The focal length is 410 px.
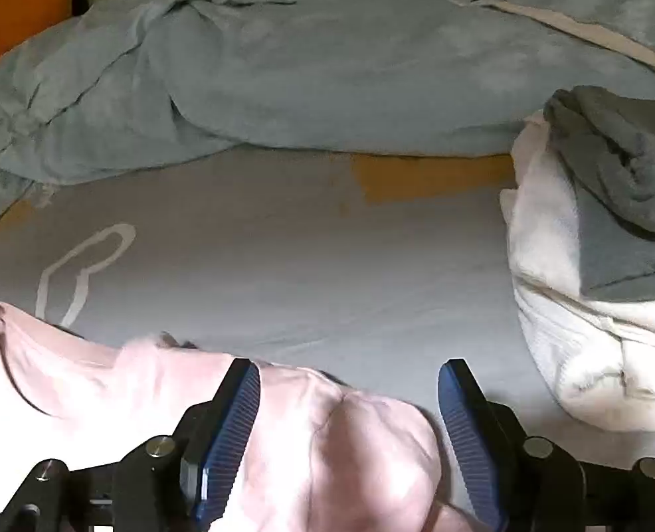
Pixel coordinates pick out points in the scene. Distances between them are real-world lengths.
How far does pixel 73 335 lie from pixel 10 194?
1.280ft

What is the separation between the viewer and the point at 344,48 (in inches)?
12.50

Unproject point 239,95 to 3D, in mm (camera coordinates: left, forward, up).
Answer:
(82, 346, 155)

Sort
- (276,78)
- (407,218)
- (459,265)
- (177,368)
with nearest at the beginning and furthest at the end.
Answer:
1. (177,368)
2. (459,265)
3. (407,218)
4. (276,78)

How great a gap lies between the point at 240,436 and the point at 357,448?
0.076 m

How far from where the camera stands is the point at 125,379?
211 mm

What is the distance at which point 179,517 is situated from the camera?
64 mm

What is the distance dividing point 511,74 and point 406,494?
293mm

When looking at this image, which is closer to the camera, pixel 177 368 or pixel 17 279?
pixel 177 368

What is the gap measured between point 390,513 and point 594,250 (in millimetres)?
136

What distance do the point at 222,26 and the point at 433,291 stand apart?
0.348m

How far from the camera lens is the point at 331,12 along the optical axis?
0.355 metres

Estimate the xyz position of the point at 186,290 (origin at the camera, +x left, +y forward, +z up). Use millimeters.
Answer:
(100, 279, -17)

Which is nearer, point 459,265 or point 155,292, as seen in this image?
point 459,265

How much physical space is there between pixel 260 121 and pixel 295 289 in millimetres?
180

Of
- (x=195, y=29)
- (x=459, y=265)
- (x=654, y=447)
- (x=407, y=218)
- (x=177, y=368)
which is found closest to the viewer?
(x=654, y=447)

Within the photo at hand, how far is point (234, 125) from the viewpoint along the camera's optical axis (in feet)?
1.206

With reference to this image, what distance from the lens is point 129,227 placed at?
360mm

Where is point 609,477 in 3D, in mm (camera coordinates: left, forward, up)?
(-59, 62, -45)

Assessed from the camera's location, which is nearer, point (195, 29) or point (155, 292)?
point (155, 292)

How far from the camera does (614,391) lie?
142 mm

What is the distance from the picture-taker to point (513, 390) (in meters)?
0.175

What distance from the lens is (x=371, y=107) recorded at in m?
0.307
